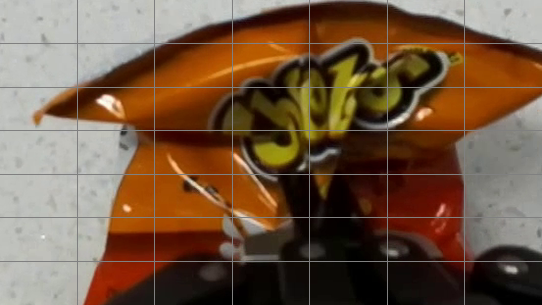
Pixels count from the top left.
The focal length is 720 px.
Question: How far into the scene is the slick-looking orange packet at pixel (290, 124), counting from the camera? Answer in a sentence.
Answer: The camera sees the slick-looking orange packet at pixel (290, 124) at a depth of 14.8 cm.

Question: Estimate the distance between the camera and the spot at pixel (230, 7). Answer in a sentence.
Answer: In camera coordinates, the spot at pixel (230, 7) has a depth of 22.0 cm.

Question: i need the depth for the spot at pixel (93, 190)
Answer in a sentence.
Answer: Seen from the camera, the spot at pixel (93, 190) lies at a depth of 23.4 cm.

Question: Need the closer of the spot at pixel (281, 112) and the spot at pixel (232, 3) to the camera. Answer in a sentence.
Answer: In the comparison between the spot at pixel (281, 112) and the spot at pixel (232, 3), the closer to the camera is the spot at pixel (281, 112).

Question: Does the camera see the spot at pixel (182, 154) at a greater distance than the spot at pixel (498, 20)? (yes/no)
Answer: No.

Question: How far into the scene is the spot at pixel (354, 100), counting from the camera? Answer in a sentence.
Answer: From the lens, the spot at pixel (354, 100) is about 14.5 cm away.

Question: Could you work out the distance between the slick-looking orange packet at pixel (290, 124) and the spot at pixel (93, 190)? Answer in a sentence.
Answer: Measured point to point, the slick-looking orange packet at pixel (290, 124) and the spot at pixel (93, 190) are 10.9 cm apart.

